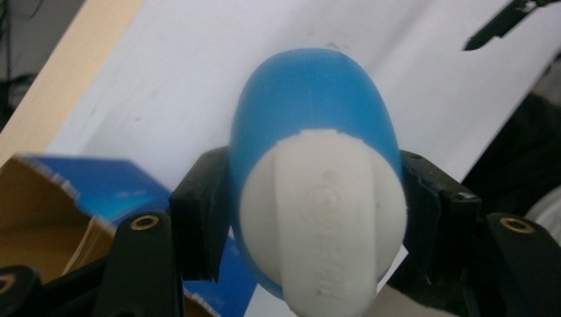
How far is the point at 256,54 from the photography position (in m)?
0.397

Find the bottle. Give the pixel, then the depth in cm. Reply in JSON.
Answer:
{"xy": [311, 119], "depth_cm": 7.5}

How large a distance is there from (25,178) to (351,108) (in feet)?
1.096

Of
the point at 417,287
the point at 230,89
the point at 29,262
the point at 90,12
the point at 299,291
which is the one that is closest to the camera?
the point at 299,291

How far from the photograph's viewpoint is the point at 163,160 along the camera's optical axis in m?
0.407

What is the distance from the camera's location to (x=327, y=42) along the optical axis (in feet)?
1.272

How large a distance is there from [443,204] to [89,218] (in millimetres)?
461

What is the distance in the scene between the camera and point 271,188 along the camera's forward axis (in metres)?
0.065

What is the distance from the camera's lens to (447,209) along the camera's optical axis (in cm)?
7.2

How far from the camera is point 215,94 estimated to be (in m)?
0.401

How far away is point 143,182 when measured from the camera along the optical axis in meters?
0.370

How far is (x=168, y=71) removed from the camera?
40.7 cm

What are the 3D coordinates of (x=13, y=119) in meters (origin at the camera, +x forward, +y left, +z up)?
(0.450, 0.421, 0.062)

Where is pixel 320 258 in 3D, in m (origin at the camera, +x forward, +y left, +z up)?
(0.061, -0.008, -0.021)

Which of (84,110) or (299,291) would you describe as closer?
(299,291)

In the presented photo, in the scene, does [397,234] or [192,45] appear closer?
[397,234]

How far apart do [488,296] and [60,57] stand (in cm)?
57.1

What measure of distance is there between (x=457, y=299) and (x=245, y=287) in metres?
0.394
